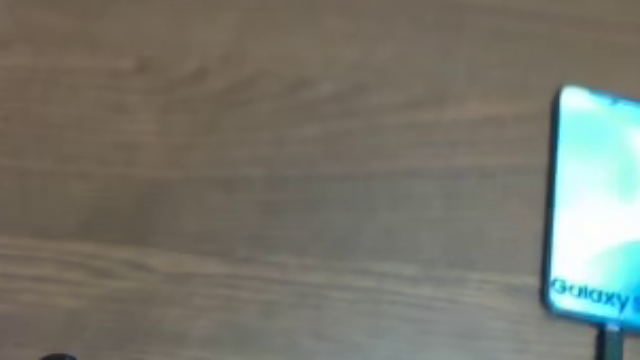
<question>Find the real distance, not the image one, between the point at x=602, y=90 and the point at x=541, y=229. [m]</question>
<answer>0.13</answer>
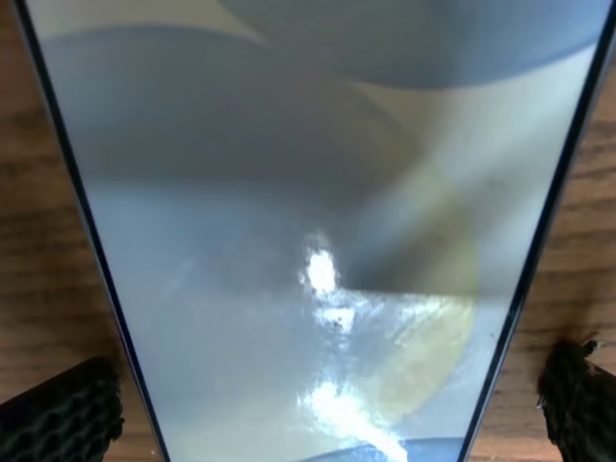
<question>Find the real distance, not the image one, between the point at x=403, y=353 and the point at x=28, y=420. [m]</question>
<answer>0.07</answer>
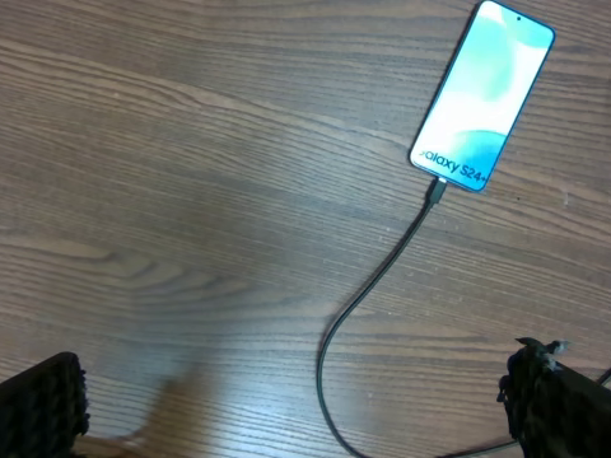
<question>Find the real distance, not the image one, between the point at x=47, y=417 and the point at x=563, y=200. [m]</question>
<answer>0.44</answer>
